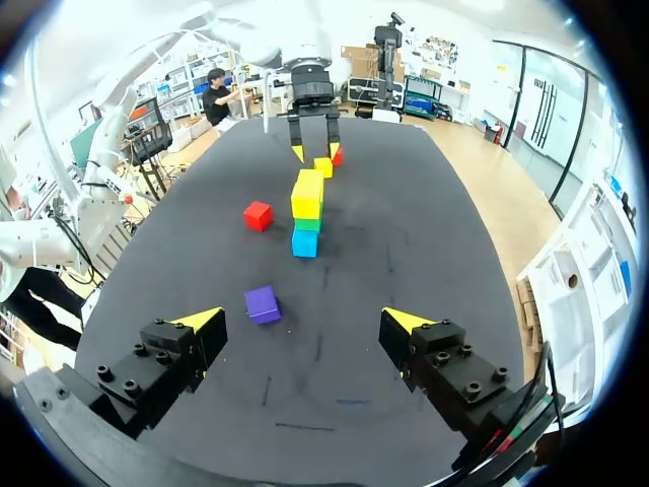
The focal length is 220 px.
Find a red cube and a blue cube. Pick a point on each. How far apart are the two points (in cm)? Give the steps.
Red cube: at (258, 215), depth ≈ 29.8 cm
Blue cube: at (305, 238), depth ≈ 26.8 cm
Gap in the image plane ≈ 7.6 cm
Depth gap = 29.8 − 26.8 = 3.0 cm
Distance = √(gap in the image plane² + depth gap²) = √(7.6² + 3.0²) = 8.2 cm
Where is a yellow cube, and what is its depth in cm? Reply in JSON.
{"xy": [322, 164], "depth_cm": 39.0}
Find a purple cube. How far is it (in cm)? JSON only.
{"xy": [260, 299], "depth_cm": 21.2}
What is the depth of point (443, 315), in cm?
21.1
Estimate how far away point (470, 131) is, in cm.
281.7
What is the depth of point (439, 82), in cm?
277.1
